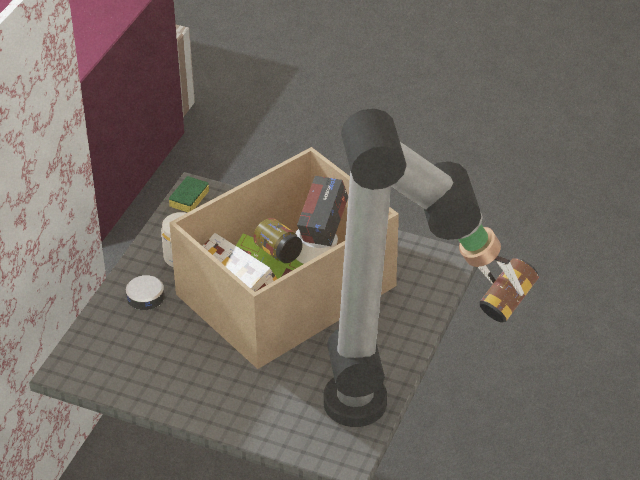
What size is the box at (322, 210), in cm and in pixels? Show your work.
Actual size ≈ 14.7 cm
Opposite edges: (311, 242), (333, 179)
Size in the image = √((333 - 311)² + (242 - 179)²) = 67 px
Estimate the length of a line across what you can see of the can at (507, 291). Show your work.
Actual size ≈ 13.2 cm
Opposite edges: (489, 316), (528, 263)
Size in the image = √((528 - 489)² + (316 - 263)²) = 66 px
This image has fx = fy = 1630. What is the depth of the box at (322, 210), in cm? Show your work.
Distance from the camera = focal length · actual size / size in the image = 1630 · 14.7 / 67 = 357.6 cm
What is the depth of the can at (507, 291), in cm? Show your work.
Distance from the camera = focal length · actual size / size in the image = 1630 · 13.2 / 66 = 326.0 cm
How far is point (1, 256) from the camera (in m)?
3.82
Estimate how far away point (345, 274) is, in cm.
317.0
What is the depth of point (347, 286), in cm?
318.1
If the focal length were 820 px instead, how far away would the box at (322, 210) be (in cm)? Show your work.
Distance from the camera = focal length · actual size / size in the image = 820 · 14.7 / 67 = 179.9 cm
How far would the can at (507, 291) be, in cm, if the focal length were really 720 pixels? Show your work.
Distance from the camera = focal length · actual size / size in the image = 720 · 13.2 / 66 = 144.0 cm
